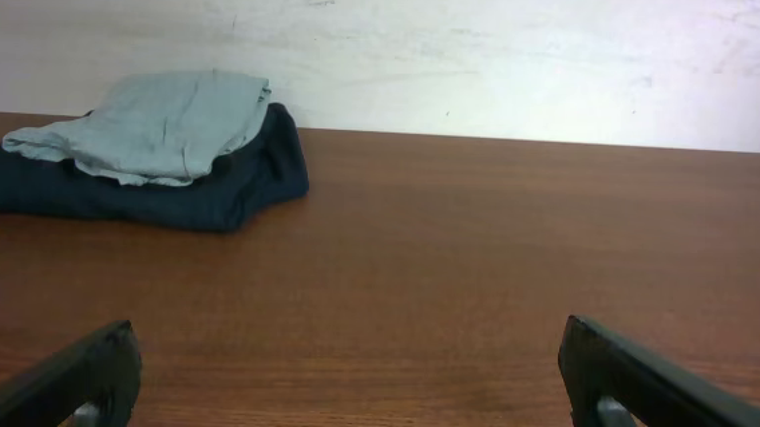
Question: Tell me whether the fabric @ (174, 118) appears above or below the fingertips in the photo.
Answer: Above

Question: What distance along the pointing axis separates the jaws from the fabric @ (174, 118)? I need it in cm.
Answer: 34 centimetres

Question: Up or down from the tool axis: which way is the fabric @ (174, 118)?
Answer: Down

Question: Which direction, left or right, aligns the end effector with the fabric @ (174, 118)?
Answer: Left

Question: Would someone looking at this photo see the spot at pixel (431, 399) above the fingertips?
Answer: No

